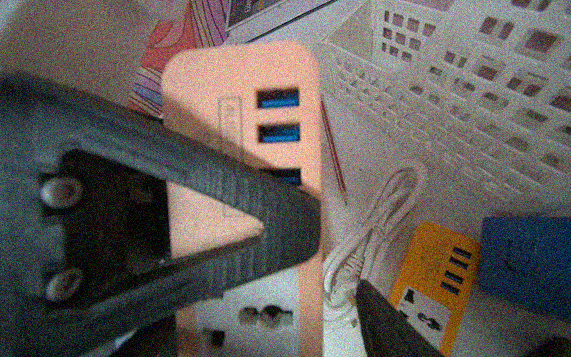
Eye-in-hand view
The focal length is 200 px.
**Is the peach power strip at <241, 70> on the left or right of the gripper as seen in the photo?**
Left

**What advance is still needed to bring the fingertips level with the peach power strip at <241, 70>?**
Approximately 11 mm

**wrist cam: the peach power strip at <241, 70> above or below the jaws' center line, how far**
88 mm up

